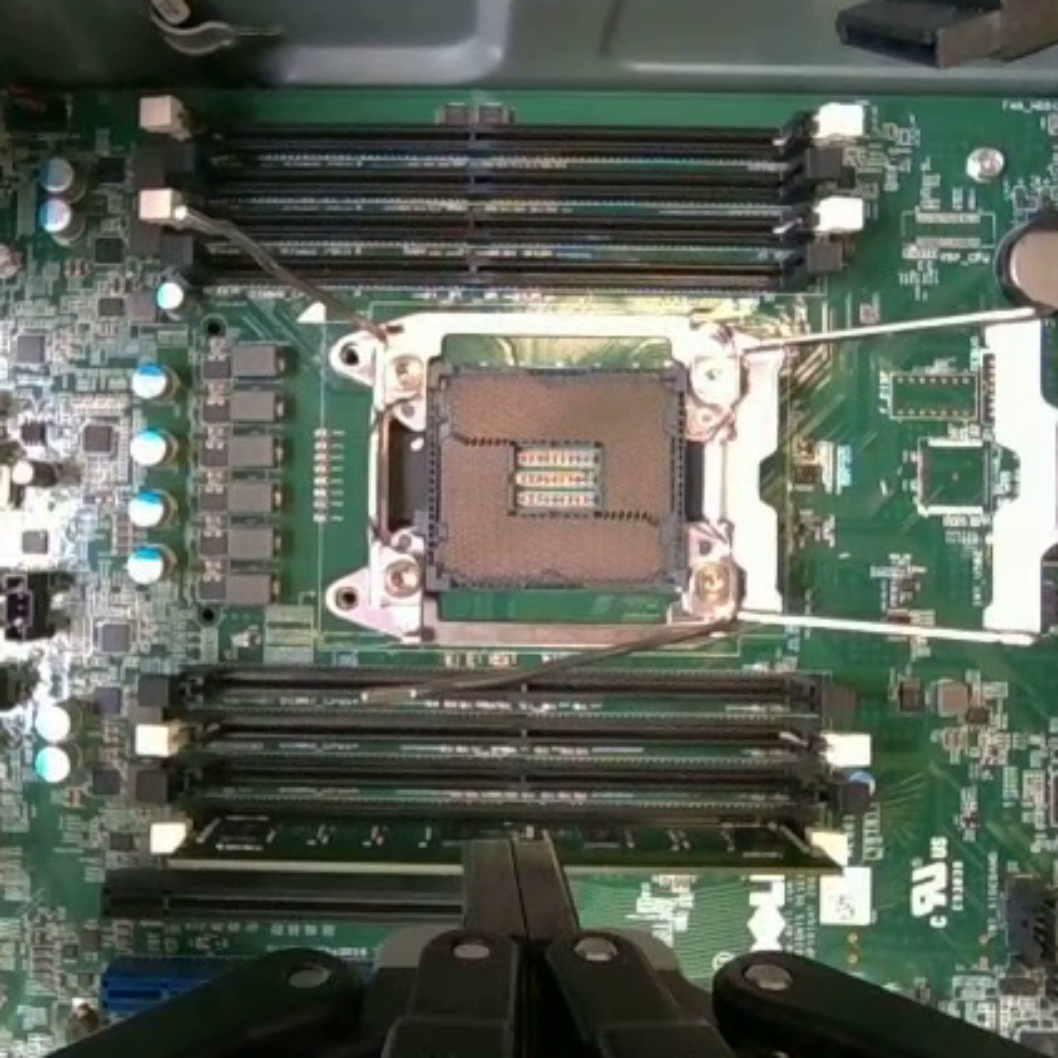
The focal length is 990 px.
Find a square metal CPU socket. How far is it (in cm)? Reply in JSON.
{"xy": [552, 462], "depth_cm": 22.9}
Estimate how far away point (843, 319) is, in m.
0.229
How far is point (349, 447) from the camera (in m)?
0.230
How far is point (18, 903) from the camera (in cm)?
22.9
